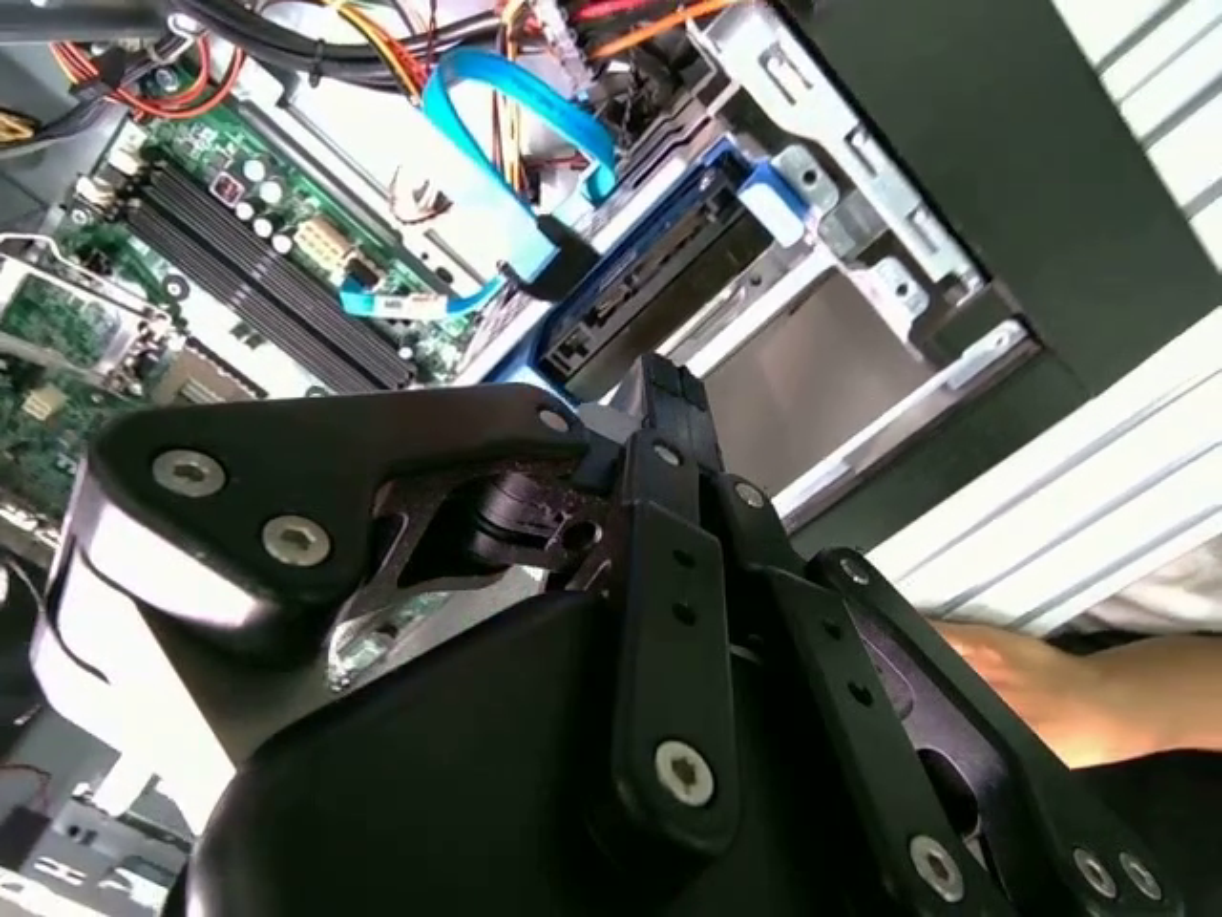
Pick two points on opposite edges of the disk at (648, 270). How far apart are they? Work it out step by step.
Actual size ≈ 2.4 cm
Opposite edges: (622, 244), (692, 315)
Size in the image = √((692 − 622)² + (315 − 244)²) = 100 px
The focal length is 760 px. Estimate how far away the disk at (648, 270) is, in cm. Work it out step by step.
Depth = focal length × actual size / size in the image = 760 × 2.4 / 100 = 18.2 cm
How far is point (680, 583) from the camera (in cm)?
8.8
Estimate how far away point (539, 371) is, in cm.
19.6
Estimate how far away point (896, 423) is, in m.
0.19
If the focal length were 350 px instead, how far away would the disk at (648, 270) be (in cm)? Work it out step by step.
Depth = focal length × actual size / size in the image = 350 × 2.4 / 100 = 8.4 cm
